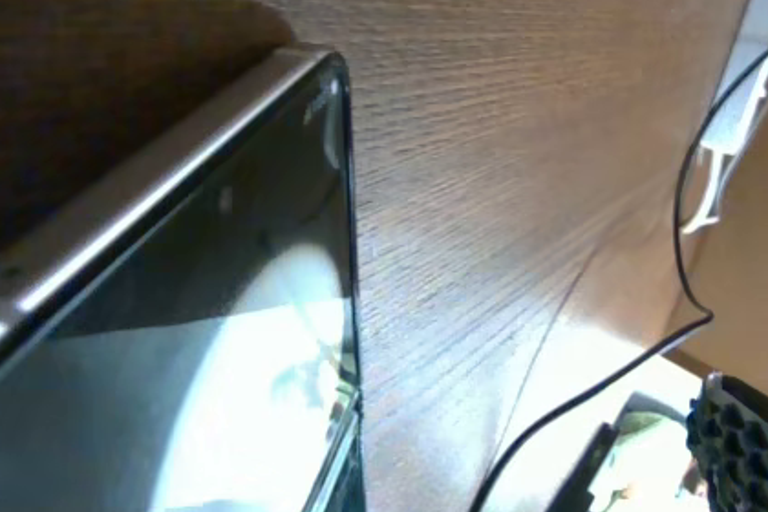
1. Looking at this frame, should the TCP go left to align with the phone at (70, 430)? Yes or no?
yes
